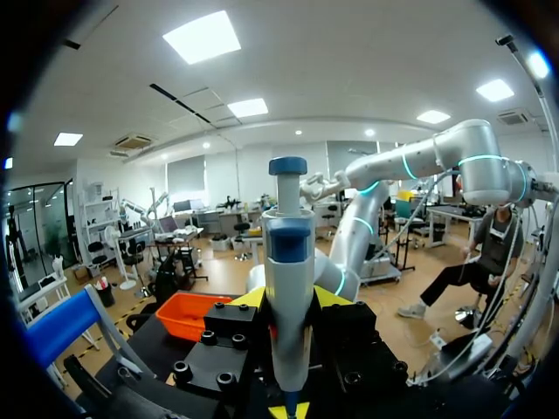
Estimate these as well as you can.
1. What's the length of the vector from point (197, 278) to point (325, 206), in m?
3.440 metres
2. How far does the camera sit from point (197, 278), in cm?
239.0 centimetres
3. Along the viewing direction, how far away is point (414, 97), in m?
2.002 metres
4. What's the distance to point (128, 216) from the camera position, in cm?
343.8 centimetres
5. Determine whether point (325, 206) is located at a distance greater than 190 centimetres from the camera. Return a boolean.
True
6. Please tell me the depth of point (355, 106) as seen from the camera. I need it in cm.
277.8 centimetres
